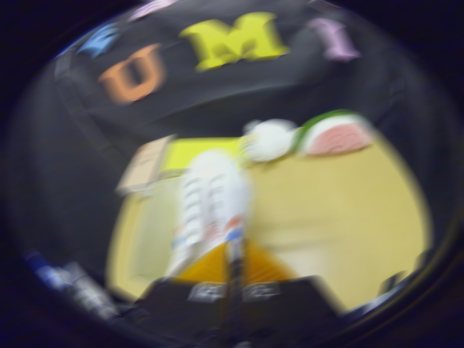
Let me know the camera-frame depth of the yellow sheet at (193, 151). Around 52.0 centimeters
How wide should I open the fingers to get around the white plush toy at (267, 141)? Around 18.0 centimeters
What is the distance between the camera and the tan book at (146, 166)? Around 49.1 centimeters
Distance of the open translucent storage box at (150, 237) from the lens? Around 28.3 centimeters
